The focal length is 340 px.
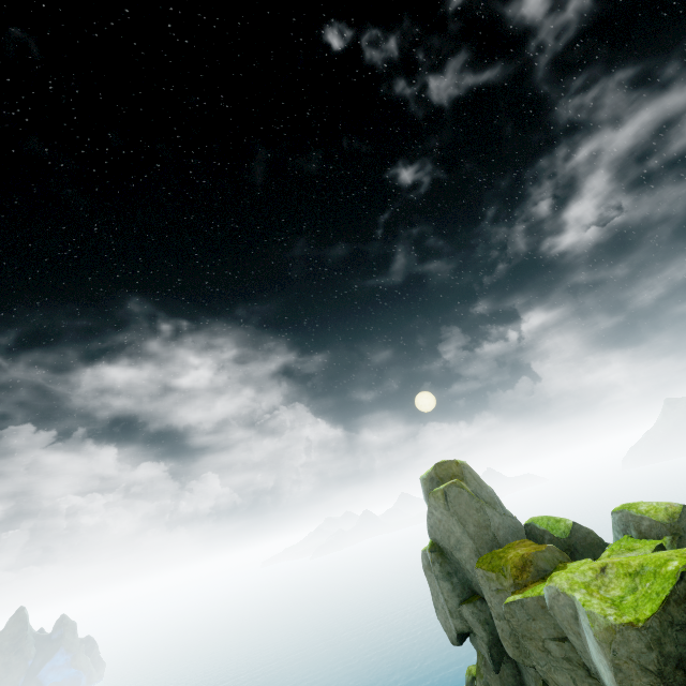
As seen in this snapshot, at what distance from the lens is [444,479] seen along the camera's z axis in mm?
14945

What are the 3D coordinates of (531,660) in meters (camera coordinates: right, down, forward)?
(5.22, 8.82, 9.52)

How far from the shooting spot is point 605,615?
6680 millimetres

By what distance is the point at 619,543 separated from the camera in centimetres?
977

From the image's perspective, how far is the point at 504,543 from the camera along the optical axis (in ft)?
41.4

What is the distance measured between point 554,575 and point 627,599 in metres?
1.44

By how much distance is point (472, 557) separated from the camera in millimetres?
12586

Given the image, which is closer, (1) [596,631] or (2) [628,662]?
(2) [628,662]

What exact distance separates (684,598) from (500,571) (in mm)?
5030

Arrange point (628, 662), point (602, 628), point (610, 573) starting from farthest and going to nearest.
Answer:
point (610, 573)
point (602, 628)
point (628, 662)

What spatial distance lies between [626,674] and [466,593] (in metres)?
7.38

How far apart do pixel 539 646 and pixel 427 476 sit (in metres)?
7.23

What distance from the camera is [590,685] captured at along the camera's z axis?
7.84 m

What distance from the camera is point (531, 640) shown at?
886 cm

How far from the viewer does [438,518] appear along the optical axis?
45.3 feet

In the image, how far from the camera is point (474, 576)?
12.4 meters

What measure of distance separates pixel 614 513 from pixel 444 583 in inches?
257

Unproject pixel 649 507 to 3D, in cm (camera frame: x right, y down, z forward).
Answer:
(864, 464, 968)

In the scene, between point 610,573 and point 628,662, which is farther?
point 610,573

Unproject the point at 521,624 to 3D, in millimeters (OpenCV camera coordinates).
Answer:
(4658, 7344, 8953)

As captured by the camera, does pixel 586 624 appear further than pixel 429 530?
No

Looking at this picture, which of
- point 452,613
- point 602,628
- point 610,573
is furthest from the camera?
point 452,613

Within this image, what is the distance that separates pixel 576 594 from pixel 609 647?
110cm
